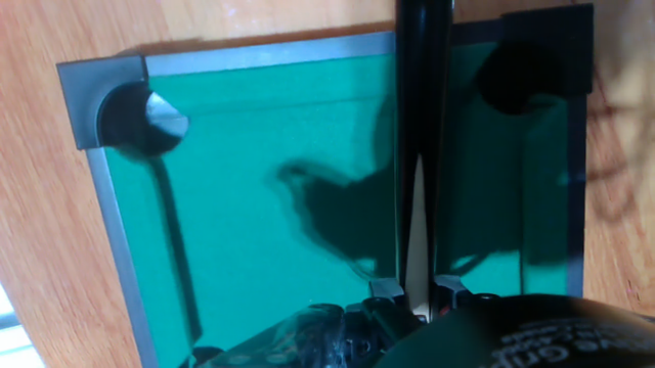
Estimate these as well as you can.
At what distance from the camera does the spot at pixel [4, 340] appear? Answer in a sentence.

I'd say 32.1 cm.

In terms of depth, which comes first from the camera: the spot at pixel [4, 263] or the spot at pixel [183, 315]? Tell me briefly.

The spot at pixel [183, 315].

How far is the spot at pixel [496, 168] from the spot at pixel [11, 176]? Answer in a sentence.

The distance is about 28.8 cm.

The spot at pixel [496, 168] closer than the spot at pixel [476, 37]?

No.

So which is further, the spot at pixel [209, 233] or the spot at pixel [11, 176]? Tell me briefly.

Farther: the spot at pixel [11, 176]

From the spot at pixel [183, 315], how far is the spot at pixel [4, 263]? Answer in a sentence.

It's about 15.2 cm.

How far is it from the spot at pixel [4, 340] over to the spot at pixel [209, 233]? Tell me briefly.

Roughly 20.0 cm in a straight line.

